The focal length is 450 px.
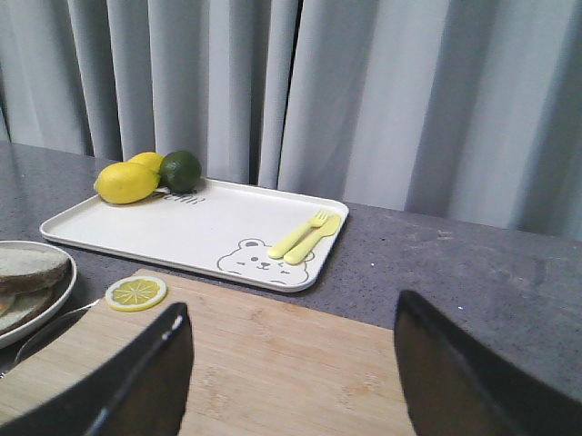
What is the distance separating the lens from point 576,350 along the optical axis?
17.47 inches

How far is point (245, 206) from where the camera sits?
710 mm

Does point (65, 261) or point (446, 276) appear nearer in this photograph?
point (65, 261)

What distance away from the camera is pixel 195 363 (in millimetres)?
111

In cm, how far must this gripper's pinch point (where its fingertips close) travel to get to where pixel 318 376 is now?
27.6

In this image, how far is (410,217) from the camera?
718 mm

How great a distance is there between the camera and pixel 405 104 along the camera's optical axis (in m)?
0.700

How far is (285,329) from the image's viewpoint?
422 mm

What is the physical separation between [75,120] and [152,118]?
16.1 centimetres

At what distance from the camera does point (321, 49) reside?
0.693 meters

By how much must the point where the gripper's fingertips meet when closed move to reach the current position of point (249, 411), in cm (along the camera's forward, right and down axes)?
(22.0, -3.2, 12.0)

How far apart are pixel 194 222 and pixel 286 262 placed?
168mm

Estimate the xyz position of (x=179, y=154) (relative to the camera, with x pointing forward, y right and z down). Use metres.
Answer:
(0.730, -0.177, -0.086)

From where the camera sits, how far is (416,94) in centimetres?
68.3

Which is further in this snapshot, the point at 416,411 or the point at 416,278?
the point at 416,278

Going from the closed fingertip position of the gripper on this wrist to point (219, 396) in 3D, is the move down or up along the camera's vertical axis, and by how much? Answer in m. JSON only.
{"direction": "down", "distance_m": 0.114}

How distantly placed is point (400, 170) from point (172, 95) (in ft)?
1.396

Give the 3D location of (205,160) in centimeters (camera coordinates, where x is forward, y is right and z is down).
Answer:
(85.8, -15.8, -9.1)

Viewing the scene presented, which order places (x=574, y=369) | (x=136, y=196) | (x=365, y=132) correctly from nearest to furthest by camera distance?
1. (x=574, y=369)
2. (x=136, y=196)
3. (x=365, y=132)

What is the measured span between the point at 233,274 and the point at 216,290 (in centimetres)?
3.8

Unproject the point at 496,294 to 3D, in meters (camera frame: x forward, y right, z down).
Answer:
(0.527, 0.243, 0.102)

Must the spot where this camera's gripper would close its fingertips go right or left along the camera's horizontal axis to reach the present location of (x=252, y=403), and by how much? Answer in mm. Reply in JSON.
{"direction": "left", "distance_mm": 30}

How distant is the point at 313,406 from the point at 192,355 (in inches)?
10.37

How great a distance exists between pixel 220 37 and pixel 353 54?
215mm

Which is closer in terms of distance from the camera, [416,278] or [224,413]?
[224,413]

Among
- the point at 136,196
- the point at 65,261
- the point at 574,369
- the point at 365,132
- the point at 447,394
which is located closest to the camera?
the point at 447,394

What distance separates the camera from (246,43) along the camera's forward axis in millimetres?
734
